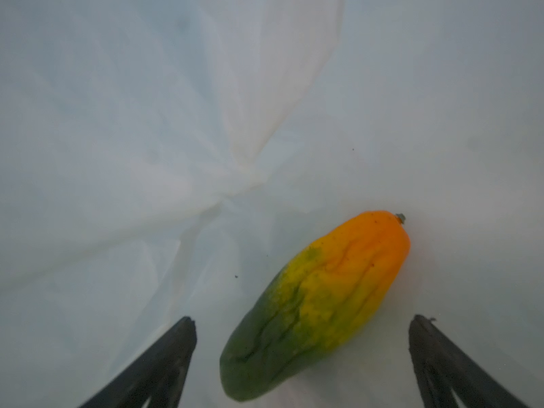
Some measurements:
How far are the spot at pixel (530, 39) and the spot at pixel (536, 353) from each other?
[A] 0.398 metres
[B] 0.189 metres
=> [B] 0.189 metres
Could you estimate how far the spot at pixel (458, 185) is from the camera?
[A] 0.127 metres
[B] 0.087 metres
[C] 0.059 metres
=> [A] 0.127 metres
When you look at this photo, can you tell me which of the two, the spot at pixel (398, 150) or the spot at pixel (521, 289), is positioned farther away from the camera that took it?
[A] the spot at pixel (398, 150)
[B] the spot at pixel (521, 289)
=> [A] the spot at pixel (398, 150)
